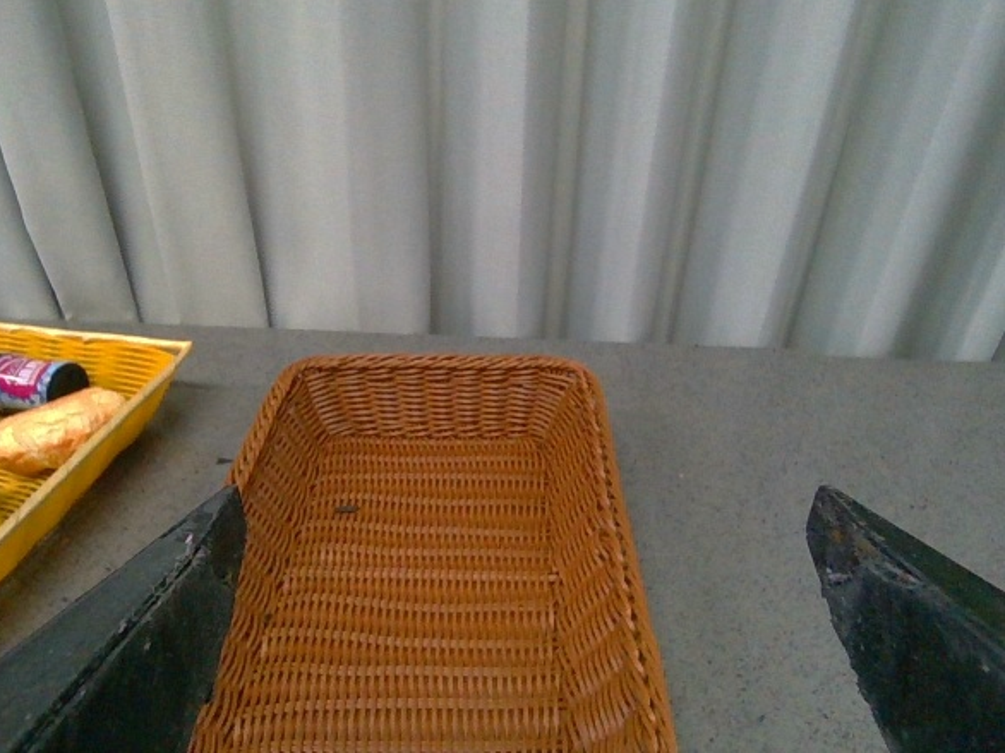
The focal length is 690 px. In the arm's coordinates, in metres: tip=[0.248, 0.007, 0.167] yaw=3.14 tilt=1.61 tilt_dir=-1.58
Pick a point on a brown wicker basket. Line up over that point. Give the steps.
Brown wicker basket: at (439, 597)
Where the gripper would land: below the image
Gap right in the image ≈ -0.025 m
Gap up in the image ≈ 0.213 m
Image right, in the arm's axes = (cos(yaw), sin(yaw)) = (cos(3.14), sin(3.14)) = (-1.000, 0.002)
Image up, in the arm's axes = (-sin(yaw), cos(yaw)) = (-0.002, -1.000)
Move = gap right · image right + gap up · image up = -0.025 · (-1.000, 0.002) + 0.213 · (-0.002, -1.000) = (0.025, -0.213) m
New position = tip + move = (0.248, 0.007) + (0.025, -0.213) = (0.273, -0.206) m
Length of the move = √(0.025² + (-0.213)²) = 0.214 m
Lined up to begin with (within 0.02 m)? 0.214 ≥ 0.02, so no
